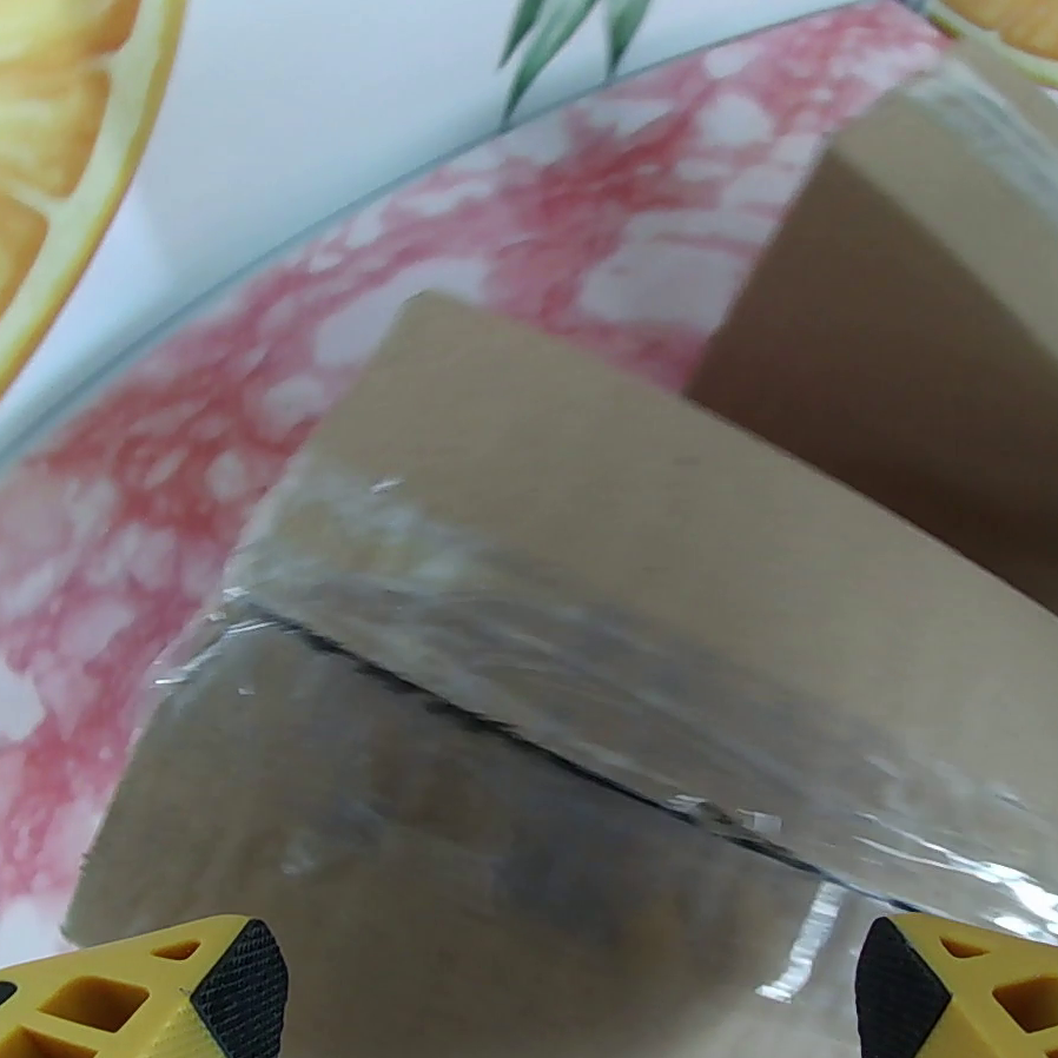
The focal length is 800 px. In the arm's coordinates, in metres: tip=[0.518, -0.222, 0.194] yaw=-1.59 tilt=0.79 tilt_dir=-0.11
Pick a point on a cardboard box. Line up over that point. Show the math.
Cardboard box: pixel (970, 325)
Going straight down, the gripper lands at: (514, 925)
Gap right in the image ≈ 0.118 m
Gap up in the image ≈ 0.130 m
Image right, in the arm's axes = (cos(yaw), sin(yaw)) = (cos(-1.59), sin(-1.59)) = (-0.019, -1.000)
Image up, in the arm's axes = (-sin(yaw), cos(yaw)) = (1.000, -0.019)
Move = gap right * image right + gap up * image up = 0.118 * (-0.019, -1.000) + 0.130 * (1.000, -0.019) = (0.128, -0.120) m
New position = tip + move = (0.518, -0.222) + (0.128, -0.120) = (0.646, -0.342) m
Distance to move = sqrt(0.128^2 + (-0.120)^2) = 0.175 m
Lined up already (within 0.02 m)? 0.175 >= 0.02, so no
